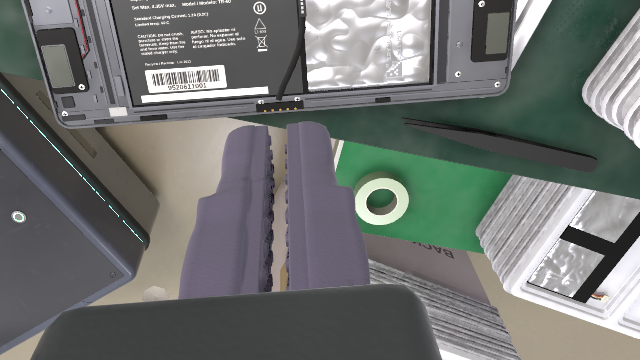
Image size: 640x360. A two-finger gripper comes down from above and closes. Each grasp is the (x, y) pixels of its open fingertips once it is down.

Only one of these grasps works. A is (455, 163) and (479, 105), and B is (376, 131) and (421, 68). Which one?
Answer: A

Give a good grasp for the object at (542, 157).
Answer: [[449, 164], [490, 103]]

